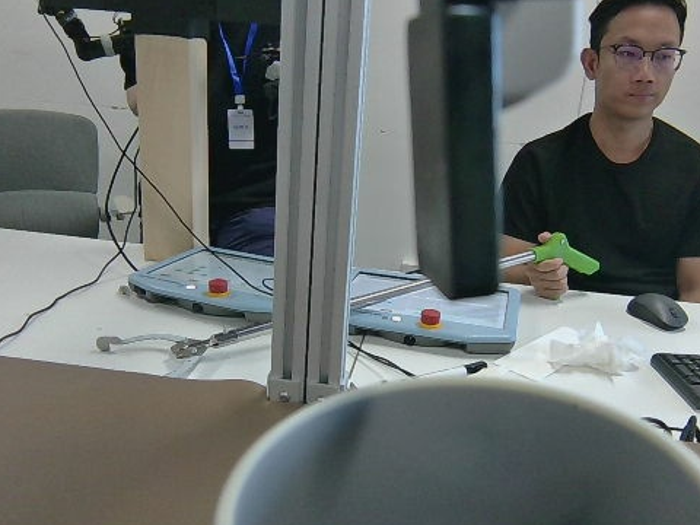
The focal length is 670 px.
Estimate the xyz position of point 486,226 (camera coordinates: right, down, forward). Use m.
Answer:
(0.025, -0.007, 0.125)

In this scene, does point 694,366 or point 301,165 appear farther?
point 694,366

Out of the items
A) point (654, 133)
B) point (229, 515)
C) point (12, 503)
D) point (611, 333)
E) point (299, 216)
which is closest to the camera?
point (229, 515)

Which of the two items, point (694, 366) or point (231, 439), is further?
point (694, 366)

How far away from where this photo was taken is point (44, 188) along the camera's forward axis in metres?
2.20

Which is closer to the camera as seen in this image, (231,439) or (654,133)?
(231,439)

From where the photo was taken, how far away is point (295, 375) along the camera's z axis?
58.0 cm

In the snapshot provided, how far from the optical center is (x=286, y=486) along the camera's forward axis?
0.420ft

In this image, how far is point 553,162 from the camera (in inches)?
56.57

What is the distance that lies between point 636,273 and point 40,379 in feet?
3.90

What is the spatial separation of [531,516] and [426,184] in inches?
2.98

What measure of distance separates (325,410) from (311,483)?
0.048 feet

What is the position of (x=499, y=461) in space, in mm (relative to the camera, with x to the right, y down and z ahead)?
(33, 44, 145)

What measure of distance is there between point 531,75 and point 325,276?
430 millimetres

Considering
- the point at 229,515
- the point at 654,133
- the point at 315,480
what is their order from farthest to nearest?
the point at 654,133 → the point at 315,480 → the point at 229,515

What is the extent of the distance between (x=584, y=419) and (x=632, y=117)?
137.1cm

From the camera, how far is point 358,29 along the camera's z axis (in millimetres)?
488

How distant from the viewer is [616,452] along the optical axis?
0.13 meters

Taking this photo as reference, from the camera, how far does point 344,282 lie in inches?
21.58

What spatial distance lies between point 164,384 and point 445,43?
553 mm

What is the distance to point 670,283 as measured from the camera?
1.41m

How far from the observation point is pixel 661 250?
1.39m

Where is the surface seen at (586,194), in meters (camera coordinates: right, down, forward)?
(0.500, -0.143, 1.406)
